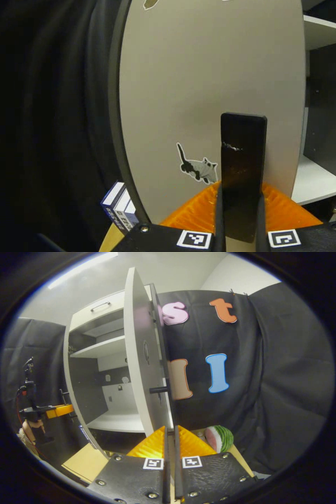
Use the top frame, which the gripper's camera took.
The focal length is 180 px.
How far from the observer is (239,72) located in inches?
5.90

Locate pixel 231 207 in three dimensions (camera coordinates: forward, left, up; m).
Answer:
(0.119, -0.042, -0.073)

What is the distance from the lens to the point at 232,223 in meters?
0.122

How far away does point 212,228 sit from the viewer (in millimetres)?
87

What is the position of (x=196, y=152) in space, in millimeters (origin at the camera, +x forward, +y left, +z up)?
(208, -32, -36)

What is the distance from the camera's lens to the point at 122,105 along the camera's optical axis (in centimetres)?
26.7

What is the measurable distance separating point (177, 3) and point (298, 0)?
0.475ft

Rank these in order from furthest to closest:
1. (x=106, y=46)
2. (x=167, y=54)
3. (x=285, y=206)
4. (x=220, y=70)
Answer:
(x=106, y=46) → (x=167, y=54) → (x=220, y=70) → (x=285, y=206)

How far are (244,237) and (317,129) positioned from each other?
508mm

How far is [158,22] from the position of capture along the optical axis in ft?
0.653

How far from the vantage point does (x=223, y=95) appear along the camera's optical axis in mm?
166

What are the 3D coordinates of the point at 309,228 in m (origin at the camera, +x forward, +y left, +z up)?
(0.054, -0.059, -0.062)

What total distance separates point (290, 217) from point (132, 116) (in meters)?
0.231

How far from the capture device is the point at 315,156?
42.9 centimetres

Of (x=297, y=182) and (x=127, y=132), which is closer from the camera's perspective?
(x=127, y=132)

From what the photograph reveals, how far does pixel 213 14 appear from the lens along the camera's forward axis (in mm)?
151

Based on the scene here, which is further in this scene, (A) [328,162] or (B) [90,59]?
(B) [90,59]

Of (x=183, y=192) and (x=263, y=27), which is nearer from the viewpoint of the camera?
(x=263, y=27)

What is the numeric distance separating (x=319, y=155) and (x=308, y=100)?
220mm

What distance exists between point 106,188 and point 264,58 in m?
0.940

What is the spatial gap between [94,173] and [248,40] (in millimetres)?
865

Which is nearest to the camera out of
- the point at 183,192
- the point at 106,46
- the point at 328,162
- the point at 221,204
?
the point at 221,204

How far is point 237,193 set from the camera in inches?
4.49
